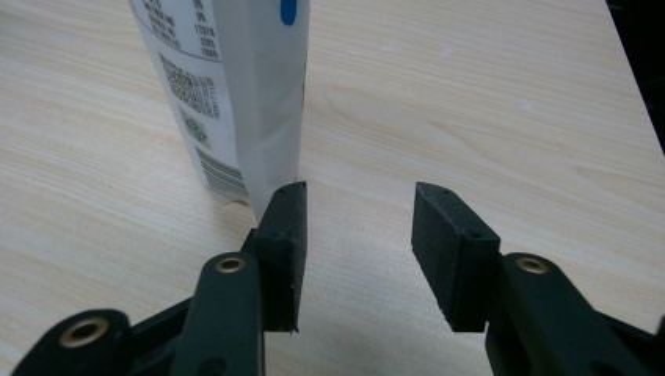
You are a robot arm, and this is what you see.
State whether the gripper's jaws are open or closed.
Open
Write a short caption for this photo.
Robot gripper near a white package
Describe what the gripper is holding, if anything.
The gripper isn't holding anything between its jaws.
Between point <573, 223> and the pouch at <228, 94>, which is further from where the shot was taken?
Point <573, 223> is further.
